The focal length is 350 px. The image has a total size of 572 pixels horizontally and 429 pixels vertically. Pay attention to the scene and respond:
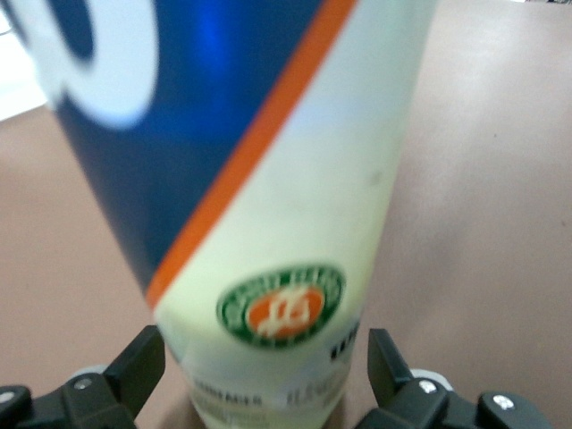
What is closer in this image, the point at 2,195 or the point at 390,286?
the point at 390,286

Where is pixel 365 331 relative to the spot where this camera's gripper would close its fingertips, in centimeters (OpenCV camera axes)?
(5.5, 0.4, 4.0)

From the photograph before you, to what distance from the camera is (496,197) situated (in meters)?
0.294

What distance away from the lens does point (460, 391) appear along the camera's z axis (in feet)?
0.582

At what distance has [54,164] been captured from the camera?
1.111 feet

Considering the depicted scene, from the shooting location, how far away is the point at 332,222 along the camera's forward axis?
0.064m

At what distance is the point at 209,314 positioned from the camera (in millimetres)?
74

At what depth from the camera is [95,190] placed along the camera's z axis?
309 mm

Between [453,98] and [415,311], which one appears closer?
[415,311]

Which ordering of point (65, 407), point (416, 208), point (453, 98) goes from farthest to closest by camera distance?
point (453, 98), point (416, 208), point (65, 407)

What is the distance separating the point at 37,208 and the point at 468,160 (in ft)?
1.296

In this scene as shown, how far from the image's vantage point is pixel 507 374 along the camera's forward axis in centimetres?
18.3

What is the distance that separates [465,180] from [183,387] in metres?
0.281

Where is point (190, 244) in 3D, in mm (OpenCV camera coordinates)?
(-18, 5, 62)

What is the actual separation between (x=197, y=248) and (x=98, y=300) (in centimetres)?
19.7

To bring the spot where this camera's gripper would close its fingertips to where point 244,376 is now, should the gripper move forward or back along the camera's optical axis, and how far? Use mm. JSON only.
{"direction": "back", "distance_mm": 68}

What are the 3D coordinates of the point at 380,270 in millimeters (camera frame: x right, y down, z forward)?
(63, 36, 237)

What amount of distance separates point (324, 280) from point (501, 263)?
8.69 inches

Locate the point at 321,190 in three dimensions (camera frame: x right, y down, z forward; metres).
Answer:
(0.005, -0.005, 0.058)

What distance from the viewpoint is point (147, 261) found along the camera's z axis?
0.071m

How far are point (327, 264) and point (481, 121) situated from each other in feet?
1.348

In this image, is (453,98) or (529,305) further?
(453,98)

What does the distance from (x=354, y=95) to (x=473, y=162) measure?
0.333 m

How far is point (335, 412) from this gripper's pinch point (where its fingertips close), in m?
0.049

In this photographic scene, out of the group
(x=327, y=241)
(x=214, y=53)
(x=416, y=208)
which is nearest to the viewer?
(x=214, y=53)

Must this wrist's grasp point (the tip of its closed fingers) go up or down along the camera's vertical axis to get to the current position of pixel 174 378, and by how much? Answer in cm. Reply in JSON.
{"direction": "down", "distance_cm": 2.4}

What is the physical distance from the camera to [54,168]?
1.098 feet
